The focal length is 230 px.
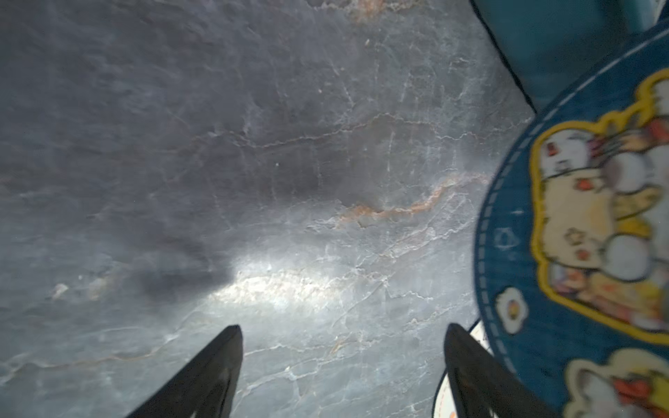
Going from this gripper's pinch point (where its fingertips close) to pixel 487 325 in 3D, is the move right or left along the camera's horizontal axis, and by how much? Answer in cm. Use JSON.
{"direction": "right", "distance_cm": 6.5}

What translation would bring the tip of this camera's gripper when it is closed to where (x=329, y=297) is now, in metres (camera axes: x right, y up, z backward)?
(-0.004, -0.002, -0.049)

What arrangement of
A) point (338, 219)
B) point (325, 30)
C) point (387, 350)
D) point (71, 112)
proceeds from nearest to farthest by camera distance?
point (71, 112)
point (325, 30)
point (338, 219)
point (387, 350)

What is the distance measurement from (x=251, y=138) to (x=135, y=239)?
60 millimetres

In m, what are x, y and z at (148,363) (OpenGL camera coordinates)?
(-0.086, -0.068, -0.107)

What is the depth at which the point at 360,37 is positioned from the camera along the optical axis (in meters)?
0.116

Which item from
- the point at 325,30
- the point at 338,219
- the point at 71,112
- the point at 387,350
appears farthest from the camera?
the point at 387,350

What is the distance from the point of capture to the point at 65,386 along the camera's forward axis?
0.313 ft

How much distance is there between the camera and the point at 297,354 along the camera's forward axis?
144 millimetres

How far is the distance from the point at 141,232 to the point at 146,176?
22 millimetres

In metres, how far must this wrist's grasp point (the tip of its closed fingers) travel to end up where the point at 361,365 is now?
0.099

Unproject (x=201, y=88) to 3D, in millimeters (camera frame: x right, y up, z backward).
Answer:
(-53, 43, -93)

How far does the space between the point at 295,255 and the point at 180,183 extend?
0.206ft

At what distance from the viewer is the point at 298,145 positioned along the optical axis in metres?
0.115

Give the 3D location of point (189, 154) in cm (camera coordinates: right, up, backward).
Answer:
(-6.0, 2.0, -9.6)

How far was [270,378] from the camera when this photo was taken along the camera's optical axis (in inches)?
5.48

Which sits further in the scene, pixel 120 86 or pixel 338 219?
pixel 338 219

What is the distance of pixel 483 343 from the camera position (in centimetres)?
24.1

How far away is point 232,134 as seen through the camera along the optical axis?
0.101 m

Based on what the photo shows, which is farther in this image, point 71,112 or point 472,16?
point 472,16

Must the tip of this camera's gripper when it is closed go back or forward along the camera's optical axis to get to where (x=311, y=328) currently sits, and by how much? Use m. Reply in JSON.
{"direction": "forward", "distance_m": 0.049}

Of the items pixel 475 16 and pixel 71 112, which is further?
pixel 475 16

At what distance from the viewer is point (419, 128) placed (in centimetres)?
14.6

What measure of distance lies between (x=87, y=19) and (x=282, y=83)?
6.4 cm

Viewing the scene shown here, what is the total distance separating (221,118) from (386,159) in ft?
0.292

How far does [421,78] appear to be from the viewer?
13.8cm

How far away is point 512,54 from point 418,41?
2.71 inches
